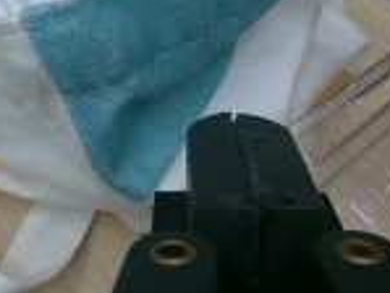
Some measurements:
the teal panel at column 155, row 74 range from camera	14.2 centimetres
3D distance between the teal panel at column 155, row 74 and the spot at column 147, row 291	8.4 centimetres
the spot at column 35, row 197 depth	18.7 centimetres
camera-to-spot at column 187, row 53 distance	14.7 centimetres
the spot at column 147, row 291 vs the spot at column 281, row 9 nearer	the spot at column 147, row 291
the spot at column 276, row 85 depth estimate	16.7 centimetres
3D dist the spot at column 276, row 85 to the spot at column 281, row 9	3.2 centimetres
